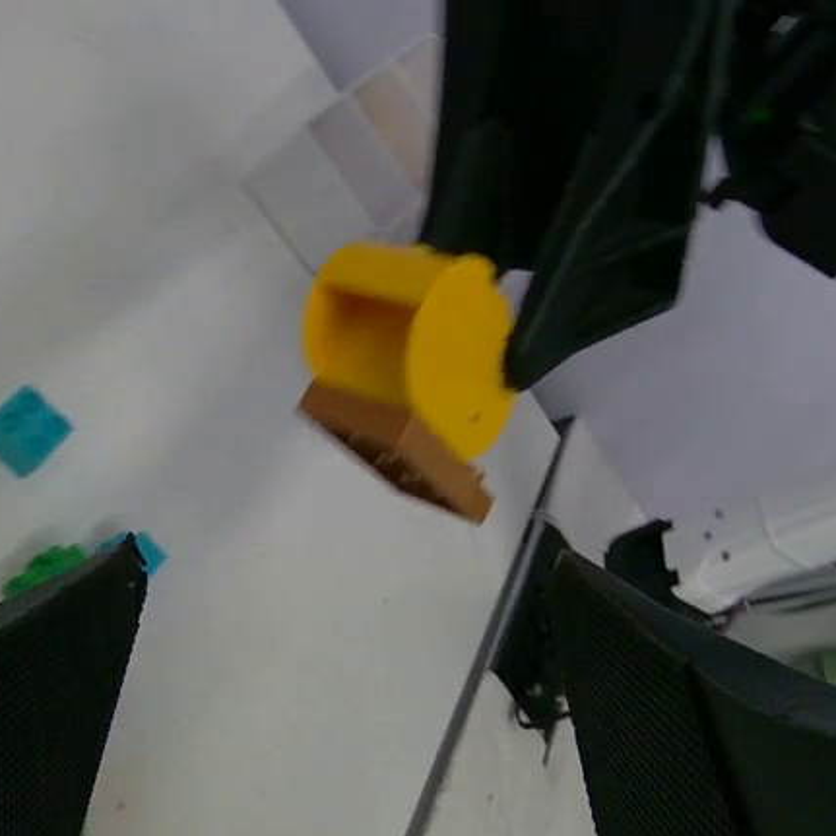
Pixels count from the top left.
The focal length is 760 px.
Laterally, the brown lego at (385, 435) lies away from the gripper tips by 0.8 cm to the right.
The forward offset of the brown lego at (385, 435) from the gripper's fingertips along the approach axis is 3.6 cm.
